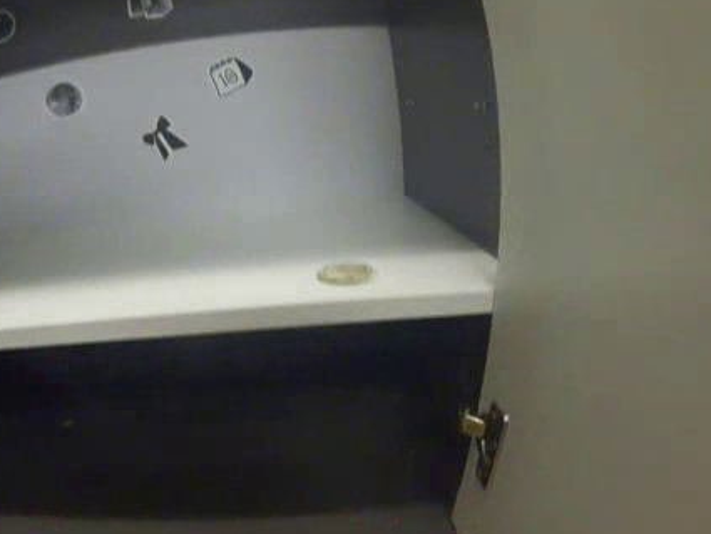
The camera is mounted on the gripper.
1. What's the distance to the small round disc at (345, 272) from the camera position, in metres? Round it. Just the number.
0.32
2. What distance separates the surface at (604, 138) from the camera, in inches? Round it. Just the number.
8
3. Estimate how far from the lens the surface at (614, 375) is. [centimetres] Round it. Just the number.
20
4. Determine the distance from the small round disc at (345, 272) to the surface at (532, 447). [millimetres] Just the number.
154
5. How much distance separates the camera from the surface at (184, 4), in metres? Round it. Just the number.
0.44
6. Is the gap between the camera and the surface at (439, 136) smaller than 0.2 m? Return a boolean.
False
